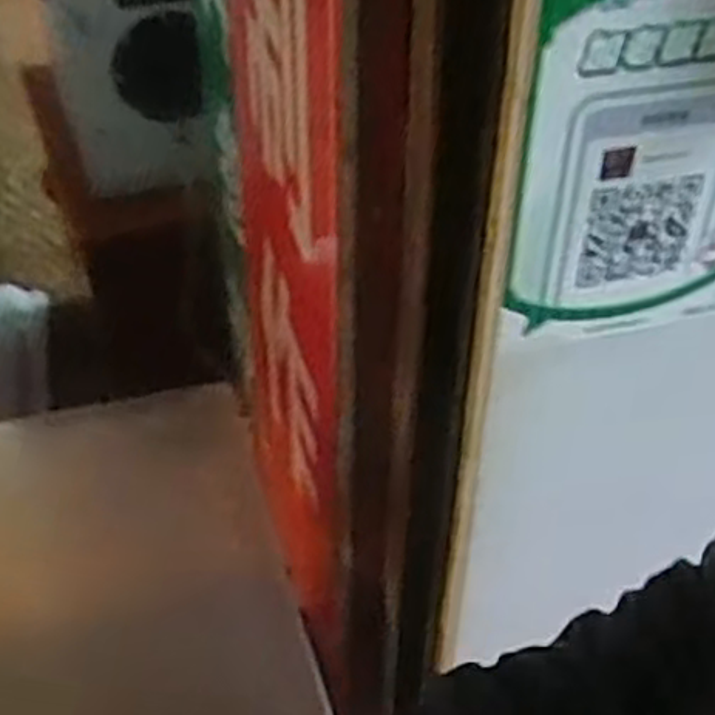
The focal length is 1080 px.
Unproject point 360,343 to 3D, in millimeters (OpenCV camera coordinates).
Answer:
(2, -9, 741)

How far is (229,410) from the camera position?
2.551 ft

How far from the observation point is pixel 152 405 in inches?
31.47

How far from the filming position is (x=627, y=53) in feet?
1.826

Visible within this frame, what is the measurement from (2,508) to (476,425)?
0.323 metres

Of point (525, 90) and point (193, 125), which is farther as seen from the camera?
point (193, 125)

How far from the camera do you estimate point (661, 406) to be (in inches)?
28.43

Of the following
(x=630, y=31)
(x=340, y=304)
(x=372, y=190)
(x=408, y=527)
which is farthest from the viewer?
(x=408, y=527)

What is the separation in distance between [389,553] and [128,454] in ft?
0.743

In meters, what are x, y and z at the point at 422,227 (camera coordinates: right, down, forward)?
(0.040, -0.079, 0.670)

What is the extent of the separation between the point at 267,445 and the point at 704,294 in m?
0.561

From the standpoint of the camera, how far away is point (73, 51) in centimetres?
144.9

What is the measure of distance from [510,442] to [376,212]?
178mm

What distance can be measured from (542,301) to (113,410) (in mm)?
332

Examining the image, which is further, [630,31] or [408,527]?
[408,527]

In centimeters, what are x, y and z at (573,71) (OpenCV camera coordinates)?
(10.9, -14.4, 55.4)

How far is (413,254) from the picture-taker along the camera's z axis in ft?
2.250

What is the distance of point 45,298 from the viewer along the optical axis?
2111mm

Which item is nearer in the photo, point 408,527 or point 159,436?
point 159,436

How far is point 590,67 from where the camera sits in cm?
55.6

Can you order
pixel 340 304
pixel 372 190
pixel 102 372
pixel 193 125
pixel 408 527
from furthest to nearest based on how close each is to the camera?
1. pixel 102 372
2. pixel 193 125
3. pixel 408 527
4. pixel 340 304
5. pixel 372 190

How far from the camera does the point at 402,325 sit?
0.732 meters

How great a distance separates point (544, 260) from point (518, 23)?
139mm
